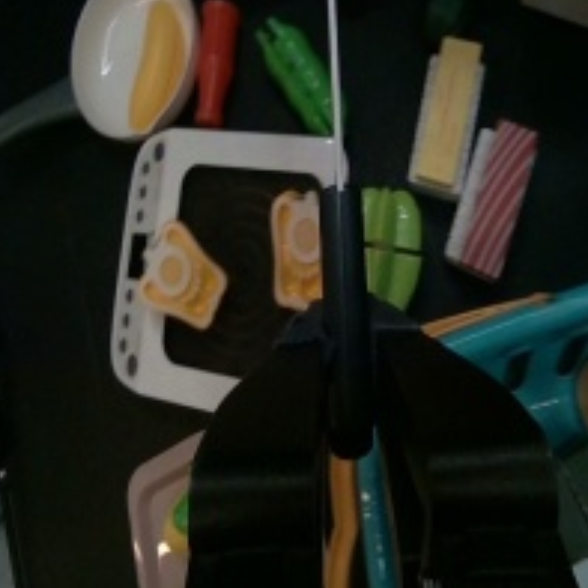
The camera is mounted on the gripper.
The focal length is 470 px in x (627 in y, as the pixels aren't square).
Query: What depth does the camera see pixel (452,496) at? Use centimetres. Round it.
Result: 7
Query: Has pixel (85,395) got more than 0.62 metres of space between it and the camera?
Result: No.
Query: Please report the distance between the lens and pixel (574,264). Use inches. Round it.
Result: 12
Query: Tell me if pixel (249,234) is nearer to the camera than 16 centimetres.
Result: No.
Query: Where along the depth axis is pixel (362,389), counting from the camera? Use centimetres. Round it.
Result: 11
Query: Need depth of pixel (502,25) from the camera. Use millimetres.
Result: 335
